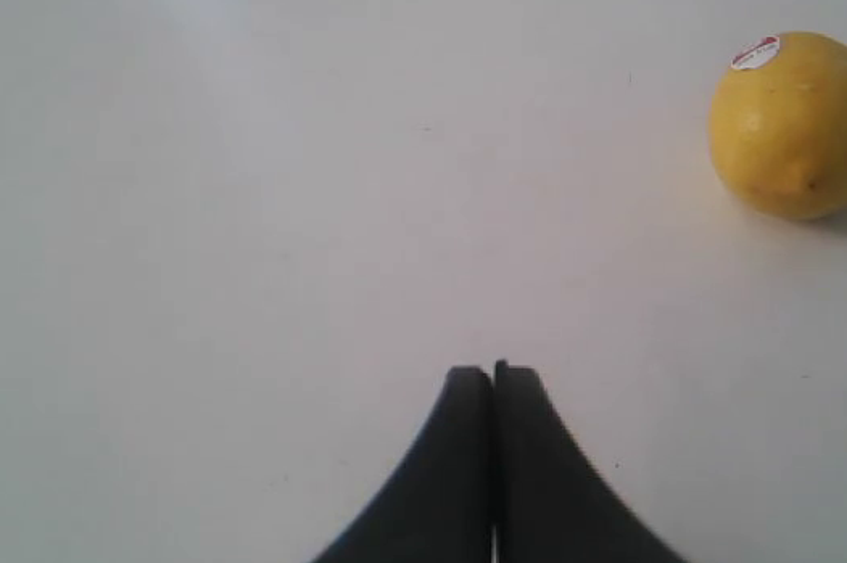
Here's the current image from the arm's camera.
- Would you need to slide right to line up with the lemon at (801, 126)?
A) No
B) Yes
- B
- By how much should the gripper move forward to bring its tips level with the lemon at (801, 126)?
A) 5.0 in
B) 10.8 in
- A
